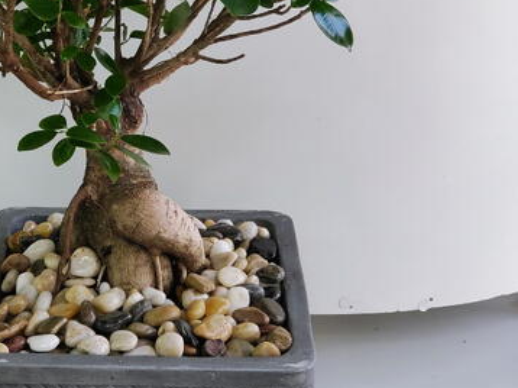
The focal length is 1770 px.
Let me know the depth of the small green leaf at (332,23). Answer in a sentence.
The distance from the camera to the small green leaf at (332,23) comes out to 1.61 m.
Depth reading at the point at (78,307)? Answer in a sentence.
Seen from the camera, the point at (78,307) lies at a depth of 1.84 m.
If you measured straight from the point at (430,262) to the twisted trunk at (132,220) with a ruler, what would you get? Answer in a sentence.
The Euclidean distance from the point at (430,262) to the twisted trunk at (132,220) measures 0.63 m.
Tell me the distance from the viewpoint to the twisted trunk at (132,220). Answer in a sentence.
The estimated depth of the twisted trunk at (132,220) from the camera is 1.86 m.
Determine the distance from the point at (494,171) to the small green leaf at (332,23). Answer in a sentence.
A straight line from the point at (494,171) to the small green leaf at (332,23) would be 0.77 m long.
